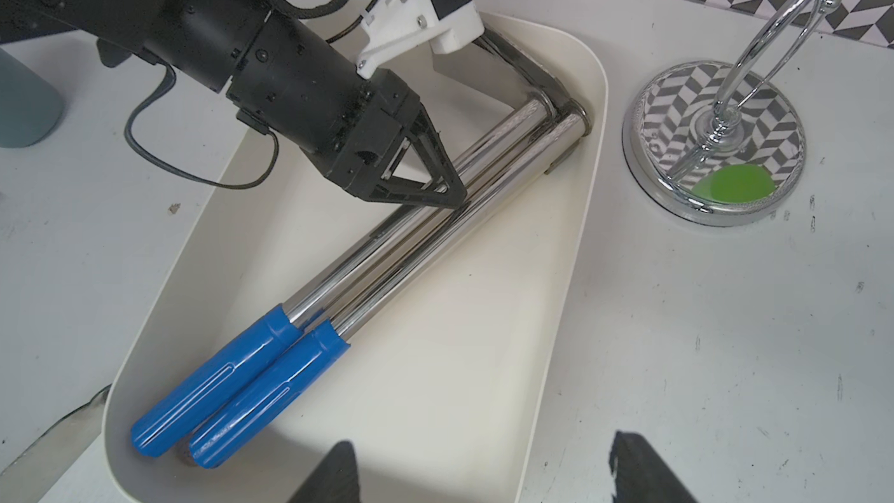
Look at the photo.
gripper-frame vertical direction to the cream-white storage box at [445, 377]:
down
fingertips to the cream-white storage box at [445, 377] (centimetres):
23.9
